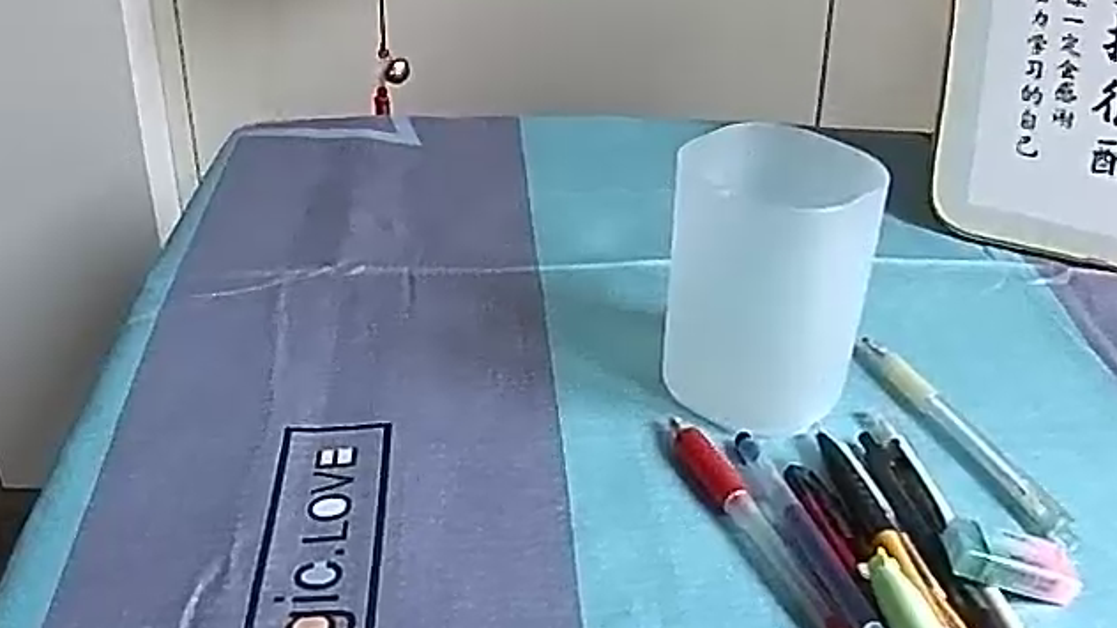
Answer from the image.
<question>Seen through the front of a slide of this image, which side holds the frosted plastic cup, right or left?</question>
<answer>right</answer>
<question>Which side edge, left or right, could the frosted plastic cup reach with the shorter sideways trip?</question>
<answer>right</answer>
